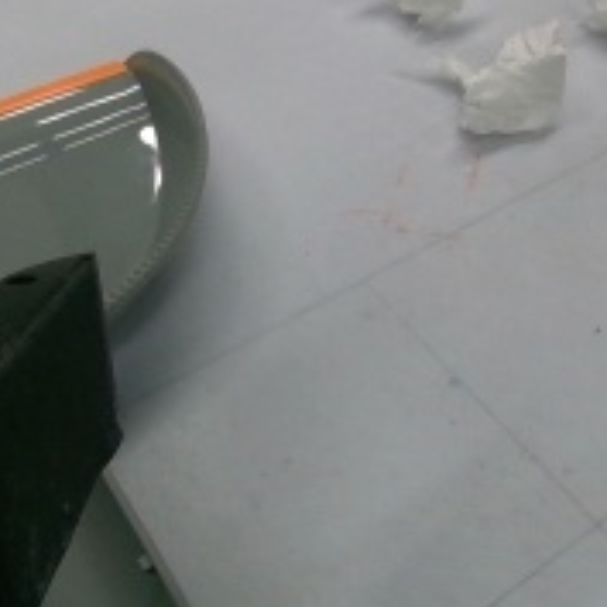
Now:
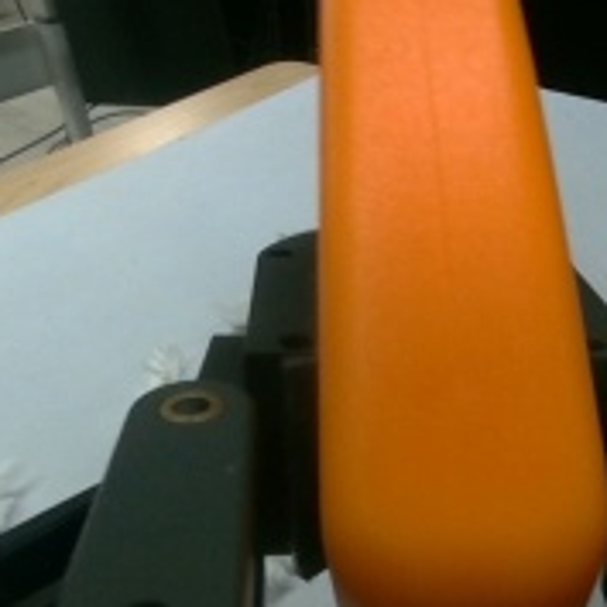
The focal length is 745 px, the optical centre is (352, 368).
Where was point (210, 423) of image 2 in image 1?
on the gripper
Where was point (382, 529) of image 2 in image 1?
out of view
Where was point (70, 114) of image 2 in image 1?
out of view
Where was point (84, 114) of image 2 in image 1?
out of view
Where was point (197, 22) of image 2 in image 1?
out of view
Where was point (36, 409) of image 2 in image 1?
out of view
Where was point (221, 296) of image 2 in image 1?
out of view
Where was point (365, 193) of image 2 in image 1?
out of view
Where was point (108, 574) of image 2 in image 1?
on the gripper
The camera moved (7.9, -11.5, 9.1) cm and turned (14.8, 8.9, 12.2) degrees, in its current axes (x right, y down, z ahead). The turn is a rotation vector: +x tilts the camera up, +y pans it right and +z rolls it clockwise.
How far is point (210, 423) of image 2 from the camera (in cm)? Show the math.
In image 1: it moves with the camera, so can't triangulate
Depth by eye ≈ 8.0 cm
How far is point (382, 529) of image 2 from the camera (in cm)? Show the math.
In image 1: out of view, so can't triangulate
Depth by eye ≈ 6.6 cm
